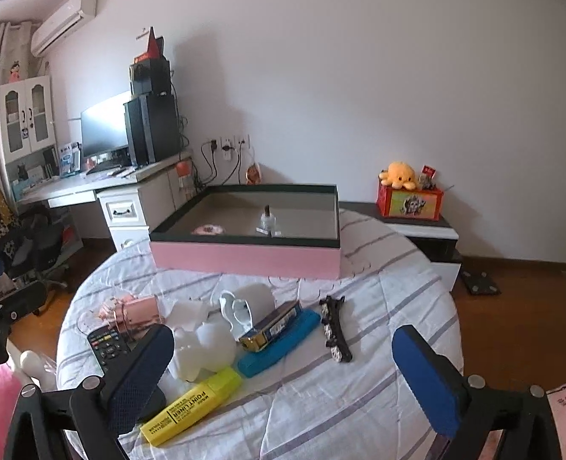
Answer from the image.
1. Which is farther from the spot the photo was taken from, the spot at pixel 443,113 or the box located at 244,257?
The spot at pixel 443,113 is further.
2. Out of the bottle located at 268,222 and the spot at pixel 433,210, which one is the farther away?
The more distant is the spot at pixel 433,210.
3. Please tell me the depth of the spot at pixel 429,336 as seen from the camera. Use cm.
I'd estimate 22.7 centimetres.
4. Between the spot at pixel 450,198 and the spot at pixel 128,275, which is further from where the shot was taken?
The spot at pixel 450,198 lies farther out.
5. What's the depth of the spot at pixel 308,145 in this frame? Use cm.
135.7 centimetres.
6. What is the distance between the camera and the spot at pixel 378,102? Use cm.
119.3 centimetres from the camera.
